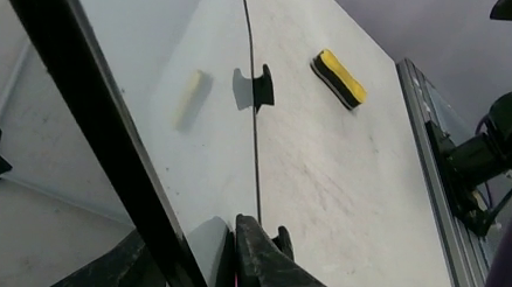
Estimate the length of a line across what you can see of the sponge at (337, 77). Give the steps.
True span ≈ 7.0 cm
Endpoints: (318, 56), (360, 103)
Apparent span = sqrt((360 - 318)^2 + (103 - 56)^2) = 63 px
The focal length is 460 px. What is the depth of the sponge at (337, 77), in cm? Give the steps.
Depth = focal length * true span / apparent span = 460 * 7.0 / 63 = 51.1 cm
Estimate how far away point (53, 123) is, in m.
0.225
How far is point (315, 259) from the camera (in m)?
0.318
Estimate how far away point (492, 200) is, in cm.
75.0
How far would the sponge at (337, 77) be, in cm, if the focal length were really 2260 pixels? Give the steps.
Depth = focal length * true span / apparent span = 2260 * 7.0 / 63 = 251.1 cm
